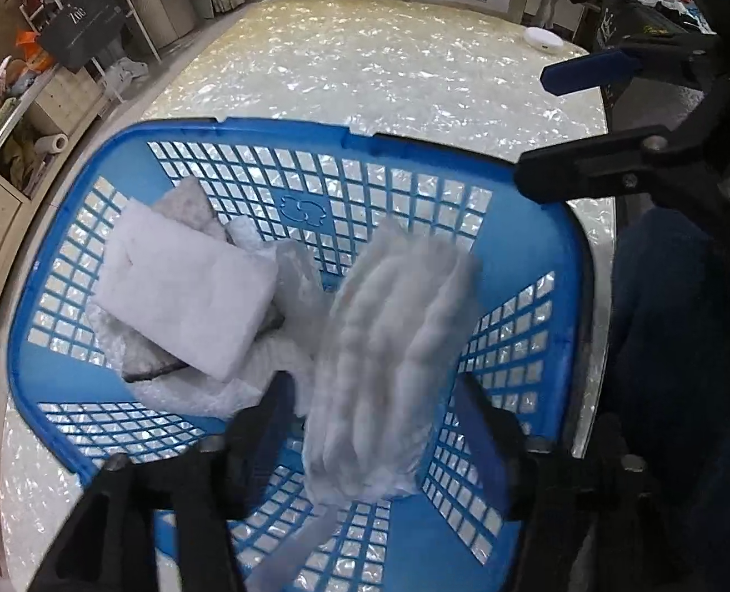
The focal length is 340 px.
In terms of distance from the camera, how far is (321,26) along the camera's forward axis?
0.370 metres

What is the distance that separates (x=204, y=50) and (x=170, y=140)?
0.418 metres

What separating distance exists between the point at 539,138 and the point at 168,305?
33.3 cm

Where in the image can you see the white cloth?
(384, 361)

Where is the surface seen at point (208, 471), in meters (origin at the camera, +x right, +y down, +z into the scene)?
(-0.035, 0.039, 0.062)

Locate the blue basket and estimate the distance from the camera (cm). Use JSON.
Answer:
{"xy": [576, 271], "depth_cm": 9.8}

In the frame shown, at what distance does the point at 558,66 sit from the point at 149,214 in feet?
0.700

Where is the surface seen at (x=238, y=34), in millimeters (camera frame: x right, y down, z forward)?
(-203, -409, 389)

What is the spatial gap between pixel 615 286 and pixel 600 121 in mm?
214

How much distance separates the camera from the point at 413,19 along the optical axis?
36.5 cm

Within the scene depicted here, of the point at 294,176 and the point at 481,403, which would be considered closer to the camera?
the point at 481,403

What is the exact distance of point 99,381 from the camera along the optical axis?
0.165 meters

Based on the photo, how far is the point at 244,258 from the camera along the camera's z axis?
0.134 metres

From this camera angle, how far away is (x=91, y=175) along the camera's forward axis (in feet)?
0.469

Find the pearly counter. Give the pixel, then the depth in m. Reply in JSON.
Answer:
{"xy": [368, 56], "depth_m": 0.332}

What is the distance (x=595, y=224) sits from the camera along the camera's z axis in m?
0.242

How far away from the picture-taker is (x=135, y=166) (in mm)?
157

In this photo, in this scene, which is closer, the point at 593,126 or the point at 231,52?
the point at 593,126

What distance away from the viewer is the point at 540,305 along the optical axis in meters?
0.116
